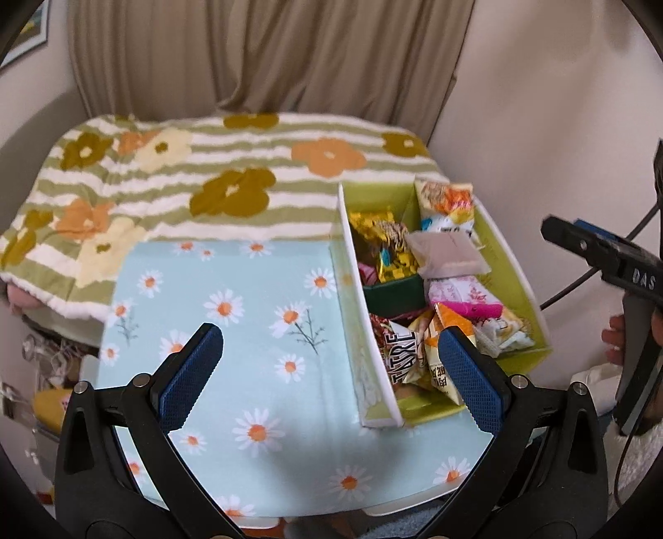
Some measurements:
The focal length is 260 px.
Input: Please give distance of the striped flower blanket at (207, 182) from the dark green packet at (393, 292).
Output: About 74.1 cm.
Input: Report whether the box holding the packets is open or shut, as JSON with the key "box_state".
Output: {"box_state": "open"}
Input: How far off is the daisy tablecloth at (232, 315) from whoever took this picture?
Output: About 34.2 cm.
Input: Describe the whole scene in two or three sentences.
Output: A light blue table cover with a daisy pattern lies in front of a bed with a striped, flowered blanket, and beige curtains hang behind it. A box with a green interior holds a mix of colourful snack packets on the right side of the table. Two black gripper fingers with blue pads reach in from the bottom, and part of another black device and a person's hand show at the right edge.
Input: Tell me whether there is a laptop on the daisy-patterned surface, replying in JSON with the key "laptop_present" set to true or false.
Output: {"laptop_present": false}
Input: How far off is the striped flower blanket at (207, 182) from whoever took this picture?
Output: About 77.2 cm.
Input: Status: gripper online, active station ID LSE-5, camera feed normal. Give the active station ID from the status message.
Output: LSE-5
